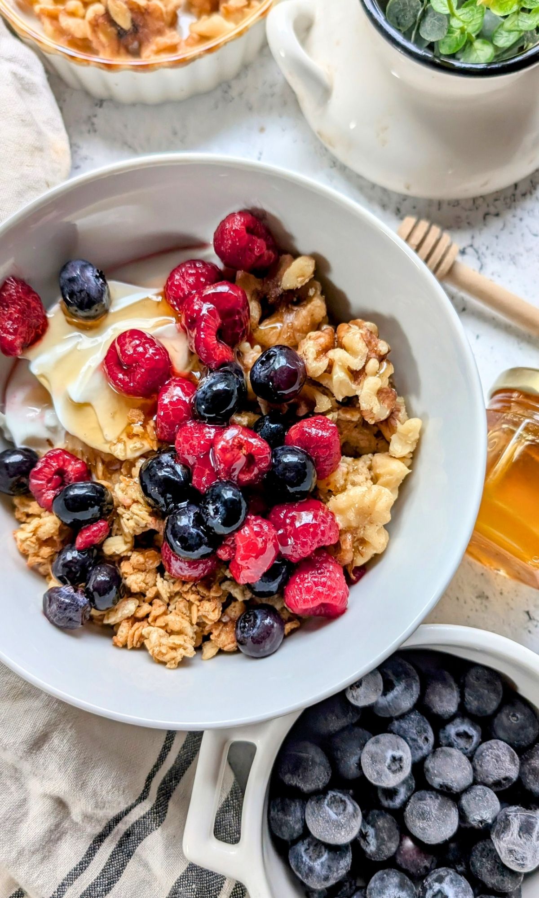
The depth at the frozen blueberry seen at 319,862 is 27.1 cm.
A string stretched from the frozen blueberry seen at 319,862 to the blueberry seen at 164,480 would measure 11.0 cm.
From the viewpoint of this photo, the spot at 138,218 is 26.0 cm away.
From the spot at 355,287 to the spot at 105,562 it is 9.2 cm.
In camera coordinates, the blueberry seen at 164,480 has a depth of 24.3 cm.
Taking depth into account, the spot at 273,284 and the raspberry seen at 215,321 are 2.4 cm apart.
Along the camera's viewing axis, the raspberry seen at 215,321 is 24.7 cm out.
Along the camera's viewing axis, the spot at 273,284 is 26.3 cm out.
